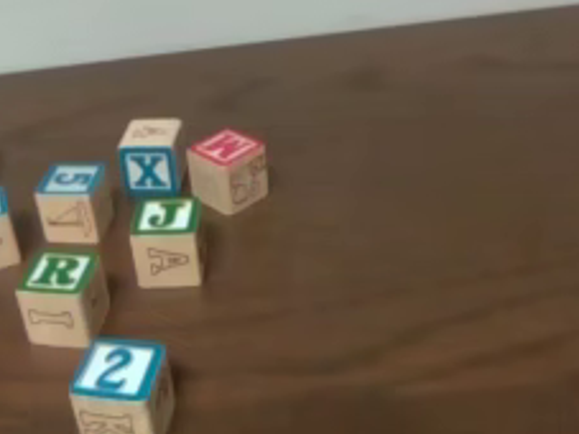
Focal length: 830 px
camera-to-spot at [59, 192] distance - 40cm
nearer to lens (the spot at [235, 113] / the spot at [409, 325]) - the spot at [409, 325]
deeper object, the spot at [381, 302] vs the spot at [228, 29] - the spot at [228, 29]
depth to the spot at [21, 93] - 57cm
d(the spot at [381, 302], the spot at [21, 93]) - 33cm
